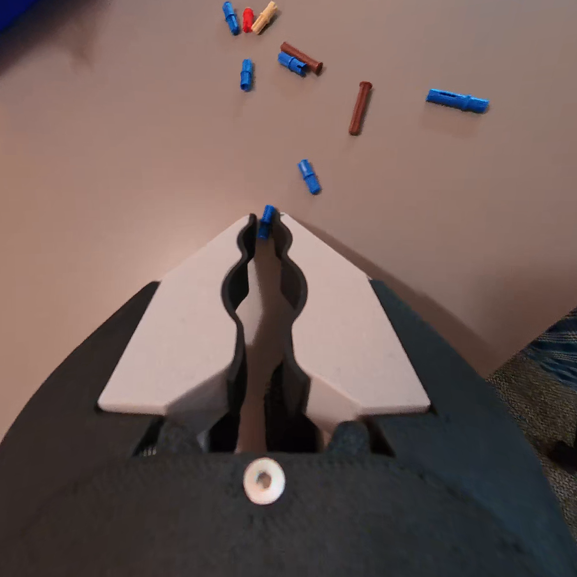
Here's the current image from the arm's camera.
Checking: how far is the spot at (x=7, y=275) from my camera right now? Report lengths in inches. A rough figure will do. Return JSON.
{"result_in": 7}
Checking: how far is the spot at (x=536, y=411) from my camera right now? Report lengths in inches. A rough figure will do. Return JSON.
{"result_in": 33}
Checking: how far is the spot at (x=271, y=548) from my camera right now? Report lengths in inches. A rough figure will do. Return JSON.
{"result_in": 2}
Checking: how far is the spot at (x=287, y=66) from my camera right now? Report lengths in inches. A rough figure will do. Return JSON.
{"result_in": 6}
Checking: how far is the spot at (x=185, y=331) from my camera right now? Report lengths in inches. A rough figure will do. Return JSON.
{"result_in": 3}
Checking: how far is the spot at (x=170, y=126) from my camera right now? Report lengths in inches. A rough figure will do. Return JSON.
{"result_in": 6}
